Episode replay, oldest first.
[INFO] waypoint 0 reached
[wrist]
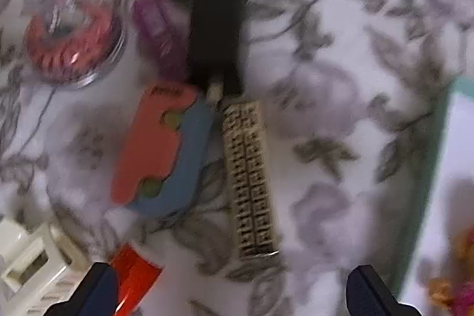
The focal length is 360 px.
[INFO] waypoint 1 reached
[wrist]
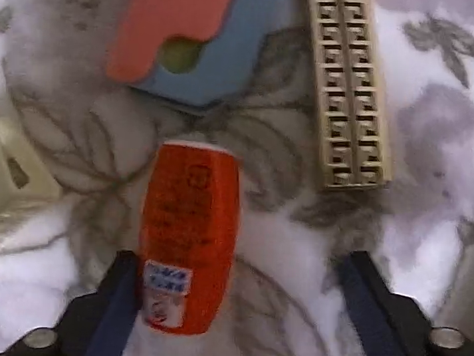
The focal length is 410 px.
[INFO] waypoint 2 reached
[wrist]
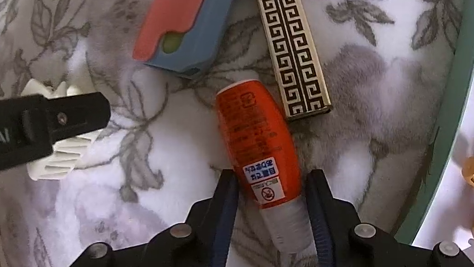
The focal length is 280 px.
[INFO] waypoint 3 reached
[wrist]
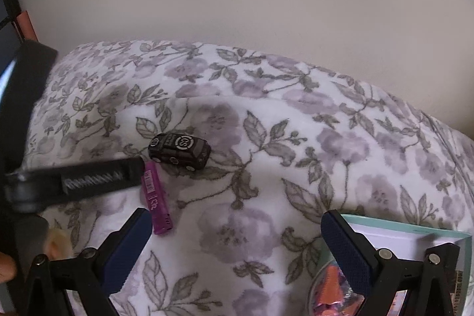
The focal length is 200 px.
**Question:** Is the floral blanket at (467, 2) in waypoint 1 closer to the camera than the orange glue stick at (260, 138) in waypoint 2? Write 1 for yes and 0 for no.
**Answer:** 0

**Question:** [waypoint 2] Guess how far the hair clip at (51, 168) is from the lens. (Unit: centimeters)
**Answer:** 11.8

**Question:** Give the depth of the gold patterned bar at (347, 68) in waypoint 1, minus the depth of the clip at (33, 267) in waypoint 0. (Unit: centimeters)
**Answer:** -4.9

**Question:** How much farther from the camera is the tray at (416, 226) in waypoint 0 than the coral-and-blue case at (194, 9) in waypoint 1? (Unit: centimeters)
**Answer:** 4.0

